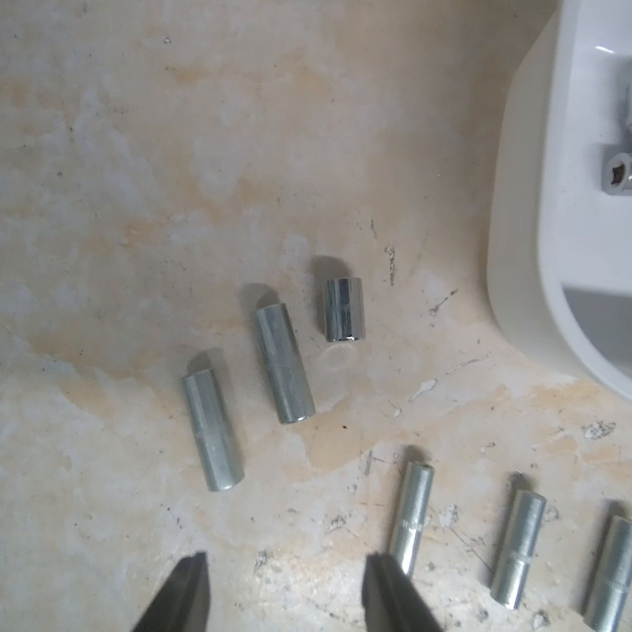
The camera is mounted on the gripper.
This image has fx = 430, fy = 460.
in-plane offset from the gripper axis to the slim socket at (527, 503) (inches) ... right: 3.9, down: 2.3
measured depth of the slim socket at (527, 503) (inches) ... 7.3
